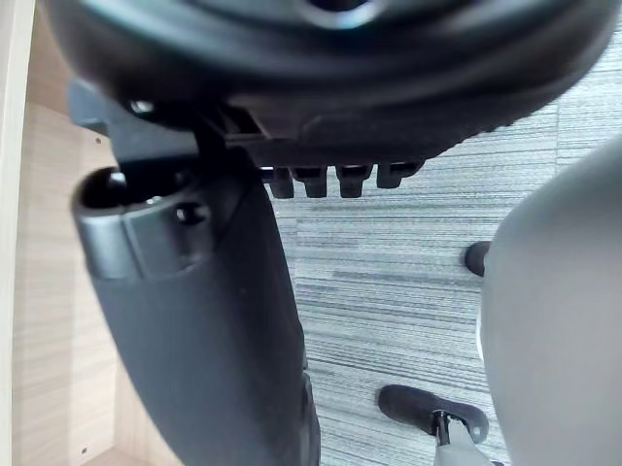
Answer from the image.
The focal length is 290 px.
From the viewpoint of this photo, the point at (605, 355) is 4.4 in away.
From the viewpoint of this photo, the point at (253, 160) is 2.9 in away.
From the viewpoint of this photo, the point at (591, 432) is 4.3 in away.
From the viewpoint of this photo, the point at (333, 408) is 24.9 in away.
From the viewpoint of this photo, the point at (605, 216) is 4.8 in away.
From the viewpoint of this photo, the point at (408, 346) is 23.0 in away.
